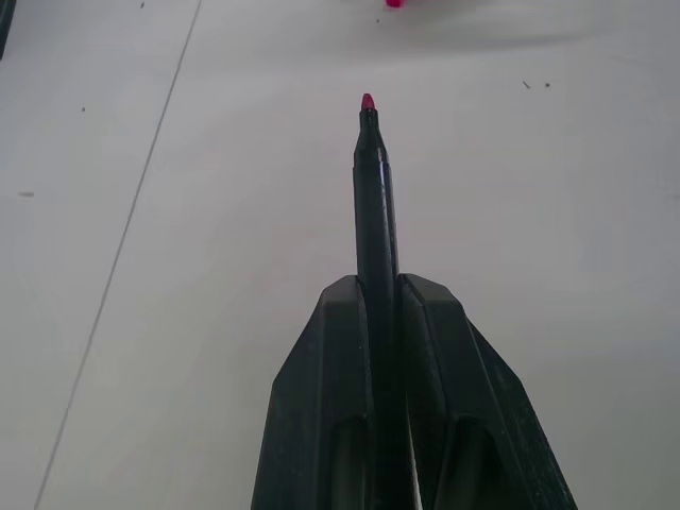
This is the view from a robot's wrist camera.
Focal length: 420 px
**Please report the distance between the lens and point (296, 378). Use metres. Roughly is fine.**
0.07 m

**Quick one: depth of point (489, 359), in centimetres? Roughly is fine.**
7 cm

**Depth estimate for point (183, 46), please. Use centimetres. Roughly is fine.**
33 cm

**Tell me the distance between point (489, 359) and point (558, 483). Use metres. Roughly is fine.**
0.02 m

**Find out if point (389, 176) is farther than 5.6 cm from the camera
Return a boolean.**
True

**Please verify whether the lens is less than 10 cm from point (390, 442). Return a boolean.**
True

